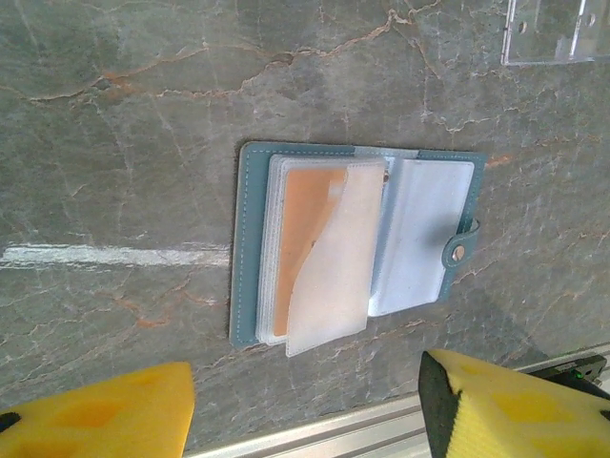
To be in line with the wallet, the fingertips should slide 24 mm to the right.
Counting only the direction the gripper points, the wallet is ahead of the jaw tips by 100 mm.
